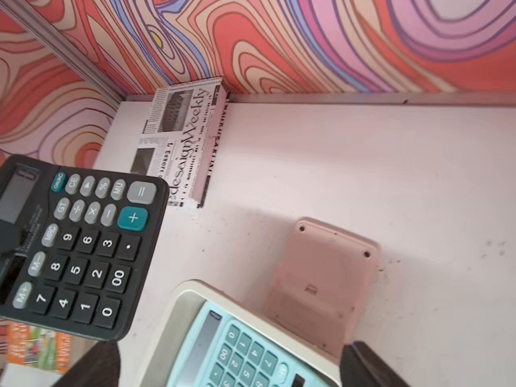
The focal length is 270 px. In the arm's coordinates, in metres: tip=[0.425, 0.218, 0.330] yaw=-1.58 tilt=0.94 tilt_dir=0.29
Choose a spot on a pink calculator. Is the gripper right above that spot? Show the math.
Pink calculator: pixel (321, 272)
Going straight down, the gripper lands at: (308, 343)
Offset right in the picture ≈ 0.008 m
Offset up in the picture ≈ 0.079 m
Picture right, in the arm's axes = (cos(yaw), sin(yaw)) = (cos(-1.58), sin(-1.58)) = (-0.009, -1.000)
Picture up, in the arm's axes = (-sin(yaw), cos(yaw)) = (1.000, -0.009)
Move = offset right × picture right + offset up × picture up = 0.008 × (-0.009, -1.000) + 0.079 × (1.000, -0.009) = (0.079, -0.009) m
Target = tip + move = (0.425, 0.218) + (0.079, -0.009) = (0.504, 0.209) m
Length of the move = √(0.079² + (-0.009)²) = 0.080 m
Lined up (within 0.02 m)? 0.080 ≥ 0.02, so no
